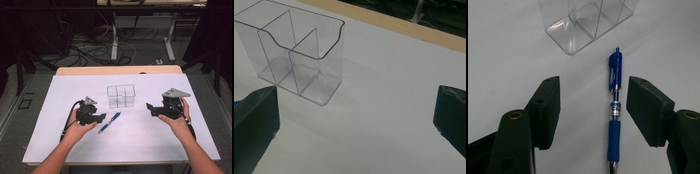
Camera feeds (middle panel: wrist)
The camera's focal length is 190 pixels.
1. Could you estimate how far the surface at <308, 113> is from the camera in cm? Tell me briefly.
25.2 cm or so.
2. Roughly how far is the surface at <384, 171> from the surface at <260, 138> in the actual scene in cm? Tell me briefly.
Just about 16.9 cm.
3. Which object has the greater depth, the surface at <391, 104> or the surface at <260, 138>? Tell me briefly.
the surface at <391, 104>
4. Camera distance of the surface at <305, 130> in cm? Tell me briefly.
The surface at <305, 130> sits about 23.5 cm away.
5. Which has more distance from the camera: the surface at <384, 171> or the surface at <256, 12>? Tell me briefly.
The surface at <256, 12> is further.
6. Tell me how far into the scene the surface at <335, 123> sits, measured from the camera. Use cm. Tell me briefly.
It's roughly 24.4 cm from the lens.
